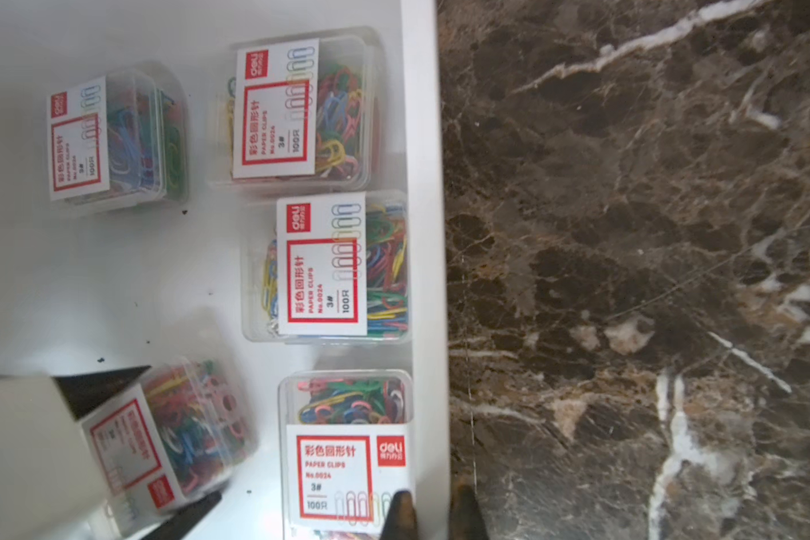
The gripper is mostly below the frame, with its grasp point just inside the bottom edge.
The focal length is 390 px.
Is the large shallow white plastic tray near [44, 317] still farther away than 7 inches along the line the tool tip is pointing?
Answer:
no
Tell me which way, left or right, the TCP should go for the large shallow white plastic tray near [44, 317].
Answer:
Left!
